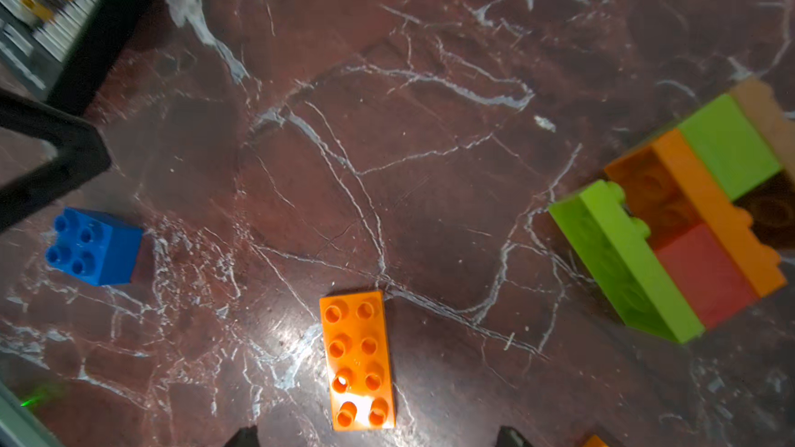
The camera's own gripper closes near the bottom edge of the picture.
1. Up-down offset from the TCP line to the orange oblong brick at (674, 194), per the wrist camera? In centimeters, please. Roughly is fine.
Moving 6 cm up aligns it.
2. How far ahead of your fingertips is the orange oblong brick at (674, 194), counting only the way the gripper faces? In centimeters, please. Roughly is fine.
5 cm or so.
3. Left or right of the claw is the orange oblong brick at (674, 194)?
That's right.
